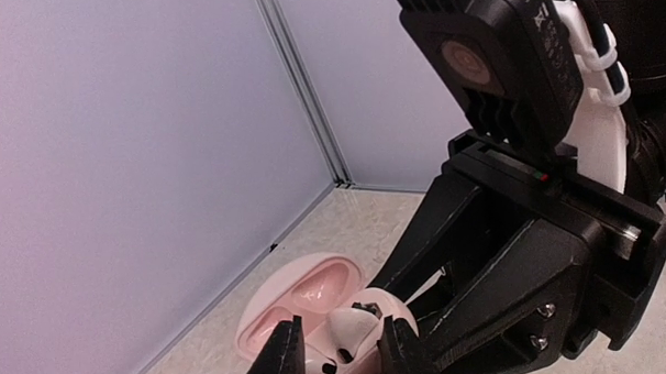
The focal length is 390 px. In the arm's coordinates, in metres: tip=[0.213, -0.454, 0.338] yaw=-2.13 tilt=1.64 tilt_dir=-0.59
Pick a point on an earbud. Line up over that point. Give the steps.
Earbud: pixel (320, 367)
Where the gripper would land: (354, 355)
Gap right in the image ≈ -0.010 m
Gap up in the image ≈ -0.004 m
Image right, in the arm's axes = (cos(yaw), sin(yaw)) = (cos(-2.13), sin(-2.13)) = (-0.531, -0.848)
Image up, in the arm's axes = (-sin(yaw), cos(yaw)) = (0.848, -0.531)
Move = gap right × image right + gap up × image up = -0.010 × (-0.531, -0.848) + (-0.004) × (0.848, -0.531) = (0.002, 0.011) m
Target = tip + move = (0.213, -0.454) + (0.002, 0.011) = (0.215, -0.443) m
Length of the move = √(0.002² + 0.011²) = 0.011 m
Lined up to begin with (within 0.02 m)? 0.011 < 0.02, so yes
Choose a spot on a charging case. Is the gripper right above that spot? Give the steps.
Charging case: pixel (318, 284)
Where the gripper would land: (354, 355)
Gap right in the image ≈ -0.006 m
Gap up in the image ≈ 0.019 m
Image right, in the arm's axes = (cos(yaw), sin(yaw)) = (cos(-2.13), sin(-2.13)) = (-0.531, -0.848)
Image up, in the arm's axes = (-sin(yaw), cos(yaw)) = (0.848, -0.531)
Move = gap right × image right + gap up × image up = -0.006 × (-0.531, -0.848) + 0.019 × (0.848, -0.531) = (0.019, -0.005) m
Target = tip + move = (0.213, -0.454) + (0.019, -0.005) = (0.232, -0.459) m
Length of the move = √(0.019² + (-0.005)²) = 0.01965 m
Lined up (within 0.02 m)? 0.01965 < 0.02, so yes
